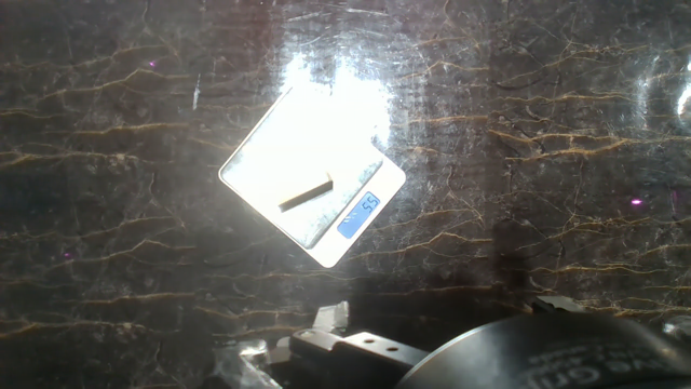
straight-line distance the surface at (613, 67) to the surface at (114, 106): 43.0 cm
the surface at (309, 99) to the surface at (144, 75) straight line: 14.4 cm
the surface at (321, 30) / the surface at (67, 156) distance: 24.5 cm
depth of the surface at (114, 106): 42.5 cm
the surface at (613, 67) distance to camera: 42.0 cm
